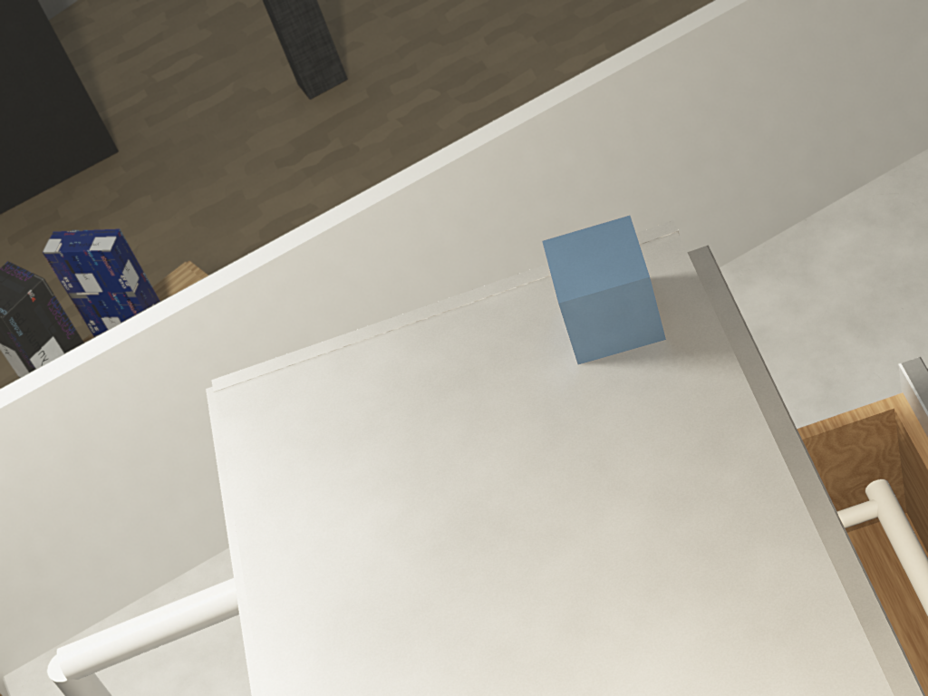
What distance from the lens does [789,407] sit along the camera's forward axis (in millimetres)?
1542

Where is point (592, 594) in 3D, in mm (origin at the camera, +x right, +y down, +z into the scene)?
(50, 97, 681)

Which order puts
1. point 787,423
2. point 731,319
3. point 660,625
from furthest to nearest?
point 731,319, point 787,423, point 660,625

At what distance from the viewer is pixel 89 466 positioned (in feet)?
4.809

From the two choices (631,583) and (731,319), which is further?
(731,319)

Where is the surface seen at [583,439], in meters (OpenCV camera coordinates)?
(0.051, 0.039, 0.734)

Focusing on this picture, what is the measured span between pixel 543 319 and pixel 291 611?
0.178m

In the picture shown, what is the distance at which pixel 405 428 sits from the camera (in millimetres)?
765

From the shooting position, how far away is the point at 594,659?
0.661 m

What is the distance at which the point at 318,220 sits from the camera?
1441 mm

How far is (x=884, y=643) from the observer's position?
0.645 metres

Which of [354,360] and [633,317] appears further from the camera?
[354,360]

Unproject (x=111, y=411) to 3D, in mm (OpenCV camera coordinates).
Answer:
(-293, 53, 1442)

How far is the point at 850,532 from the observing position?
3.181 ft

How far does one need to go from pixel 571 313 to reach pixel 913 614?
0.311m

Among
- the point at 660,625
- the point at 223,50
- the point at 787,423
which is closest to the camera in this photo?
the point at 660,625

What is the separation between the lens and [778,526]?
2.230 ft

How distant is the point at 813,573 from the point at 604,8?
2.948 metres

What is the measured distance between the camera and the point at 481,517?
0.721m

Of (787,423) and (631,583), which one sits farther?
(787,423)

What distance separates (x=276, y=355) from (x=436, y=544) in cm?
78.8

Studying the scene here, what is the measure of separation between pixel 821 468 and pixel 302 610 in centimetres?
33.7

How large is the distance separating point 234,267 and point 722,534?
81.1 cm
